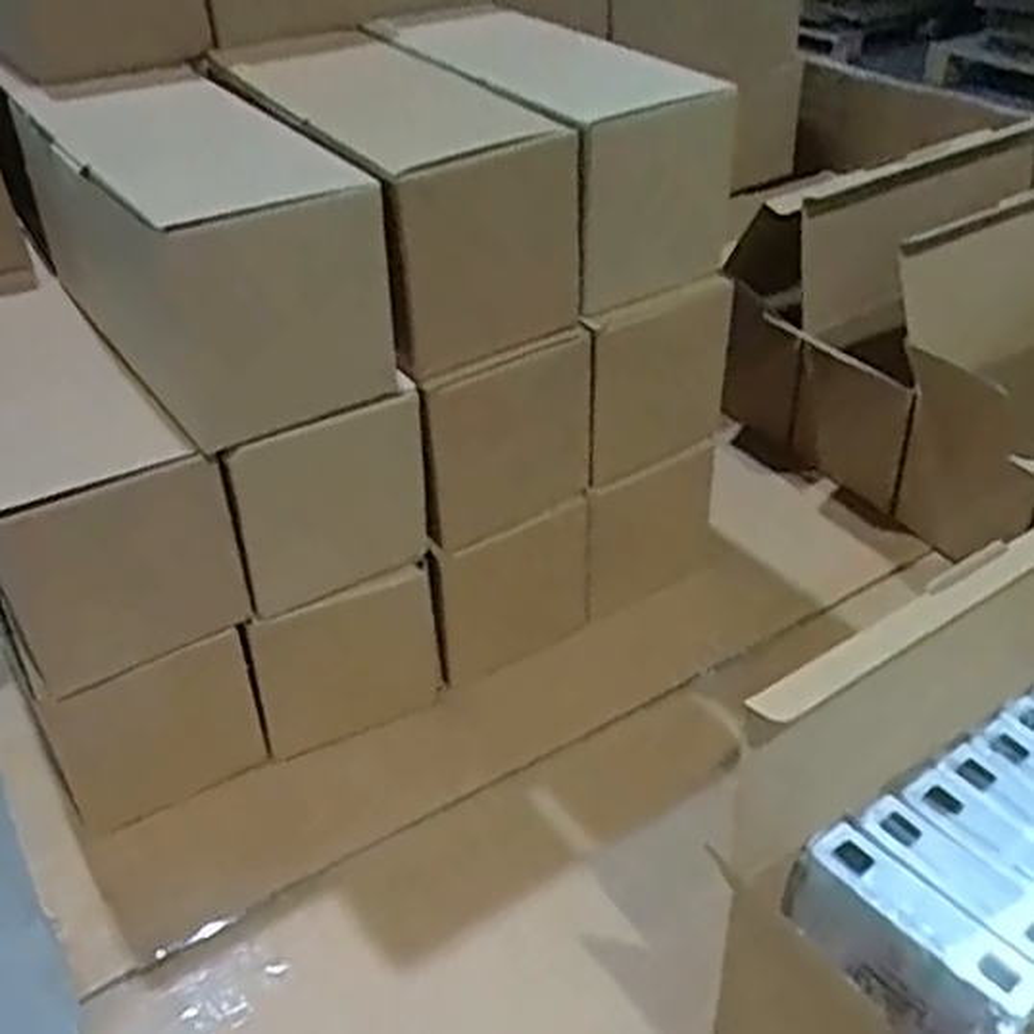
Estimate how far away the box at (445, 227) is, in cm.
54.7
